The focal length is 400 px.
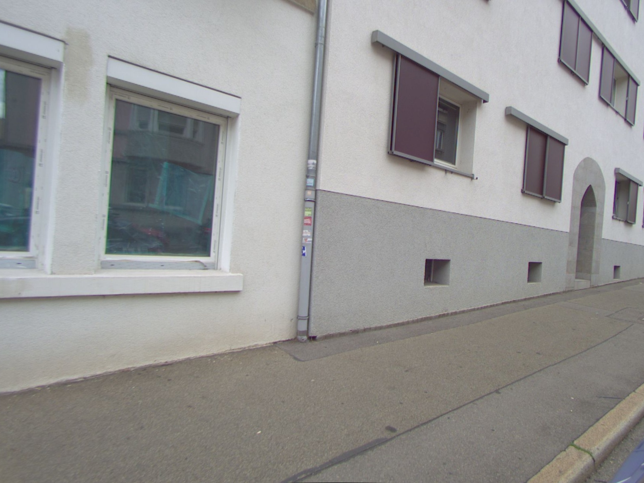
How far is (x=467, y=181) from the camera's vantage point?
6.36m

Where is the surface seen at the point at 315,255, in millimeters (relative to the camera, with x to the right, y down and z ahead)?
(-73, 150, 4534)

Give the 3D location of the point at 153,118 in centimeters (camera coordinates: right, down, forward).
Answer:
(-156, -110, 374)

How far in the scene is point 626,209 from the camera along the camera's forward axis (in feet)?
40.1

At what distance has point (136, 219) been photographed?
371 cm

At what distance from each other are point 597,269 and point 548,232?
3.31 meters

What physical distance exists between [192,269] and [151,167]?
39.3 inches

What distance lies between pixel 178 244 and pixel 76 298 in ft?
3.16

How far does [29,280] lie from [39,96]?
4.56 ft

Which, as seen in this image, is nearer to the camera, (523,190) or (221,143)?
(221,143)

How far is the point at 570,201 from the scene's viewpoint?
9.02 meters

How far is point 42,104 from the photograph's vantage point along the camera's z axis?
3242 mm

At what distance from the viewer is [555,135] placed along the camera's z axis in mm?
8056

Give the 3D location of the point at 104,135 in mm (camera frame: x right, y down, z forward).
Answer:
(-1854, -873, 3484)

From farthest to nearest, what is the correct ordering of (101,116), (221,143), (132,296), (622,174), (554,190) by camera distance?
(622,174), (554,190), (221,143), (132,296), (101,116)

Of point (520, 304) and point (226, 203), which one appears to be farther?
point (520, 304)

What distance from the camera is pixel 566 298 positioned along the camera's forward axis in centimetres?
819

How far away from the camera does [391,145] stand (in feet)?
16.8

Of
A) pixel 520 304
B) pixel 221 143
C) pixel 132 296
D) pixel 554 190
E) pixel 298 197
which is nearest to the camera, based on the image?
pixel 132 296

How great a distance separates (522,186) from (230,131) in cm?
586

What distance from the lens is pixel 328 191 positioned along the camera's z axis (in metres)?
4.58

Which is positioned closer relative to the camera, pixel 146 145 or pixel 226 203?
pixel 146 145

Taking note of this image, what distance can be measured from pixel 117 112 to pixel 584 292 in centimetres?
996
